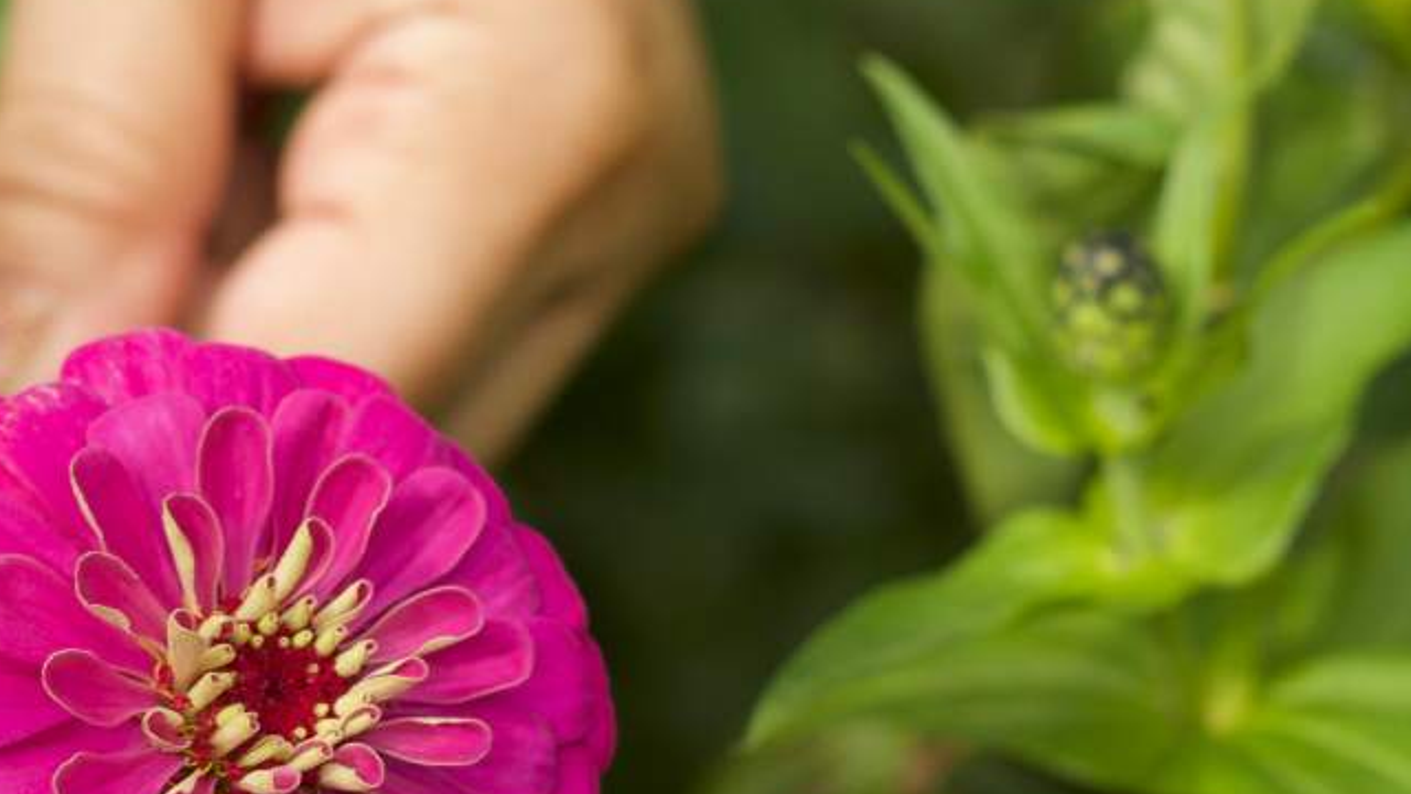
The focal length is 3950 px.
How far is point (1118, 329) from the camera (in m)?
0.390
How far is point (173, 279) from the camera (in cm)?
44.4
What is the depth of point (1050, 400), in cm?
40.6
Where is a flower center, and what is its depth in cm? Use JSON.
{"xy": [272, 684], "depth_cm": 35.0}
